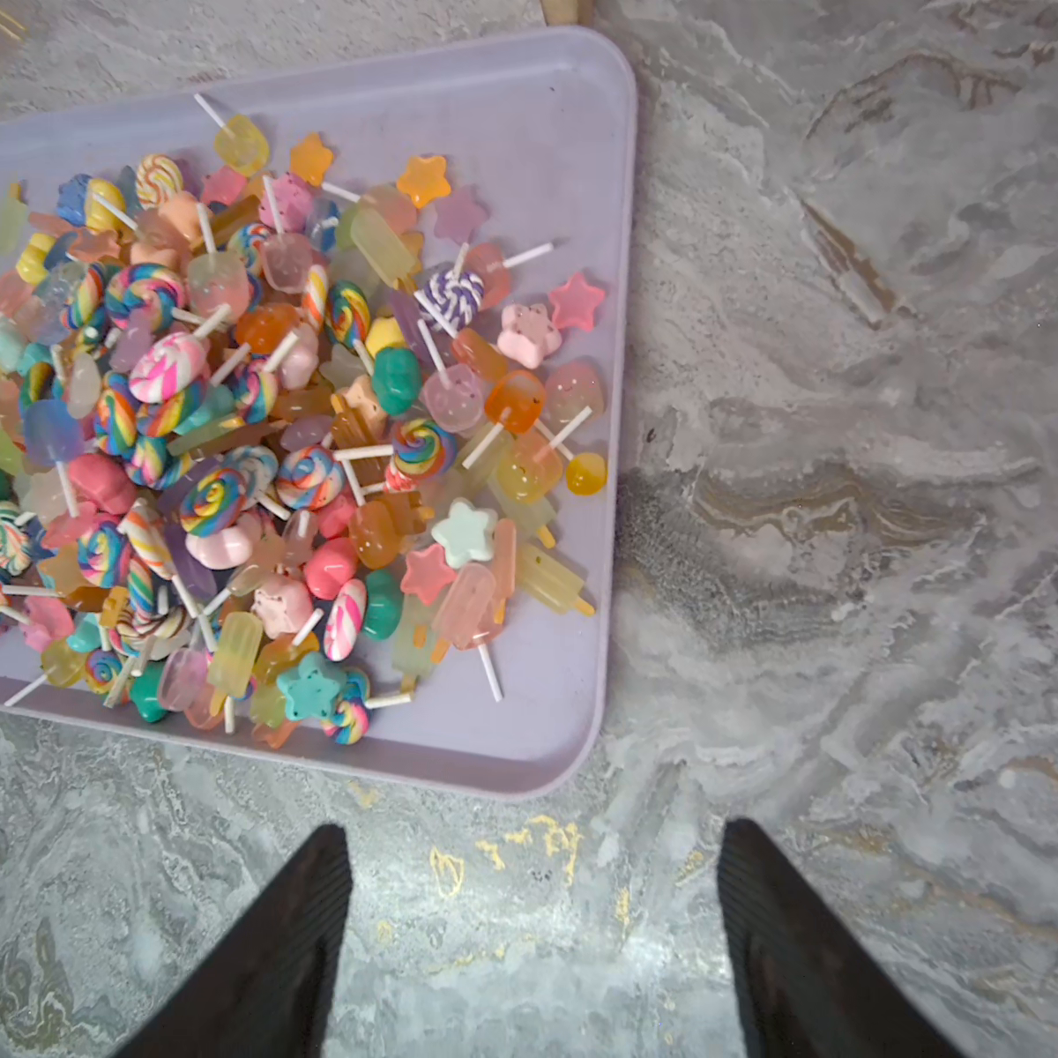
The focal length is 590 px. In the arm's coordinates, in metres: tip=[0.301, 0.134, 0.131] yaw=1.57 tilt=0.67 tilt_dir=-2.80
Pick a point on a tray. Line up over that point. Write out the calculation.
Tray: pixel (540, 111)
Going straight down, the gripper lands at: (613, 730)
Offset right in the image: about -0.025 m
Offset up in the image: about 0.224 m
Image right, in the arm's axes = (cos(yaw), sin(yaw)) = (cos(1.57), sin(1.57)) = (0.001, 1.000)
Image up, in the arm's axes = (-sin(yaw), cos(yaw)) = (-1.000, 0.001)
Move = offset right * image right + offset up * image up = -0.025 * (0.001, 1.000) + 0.224 * (-1.000, 0.001) = (-0.224, -0.025) m
Goal = tip + move = (0.301, 0.134) + (-0.224, -0.025) = (0.077, 0.109) m
Length of the move = sqrt((-0.224)^2 + (-0.025)^2) = 0.225 m
Lined up before moving (within 0.02 m)? 0.225 >= 0.02, so no
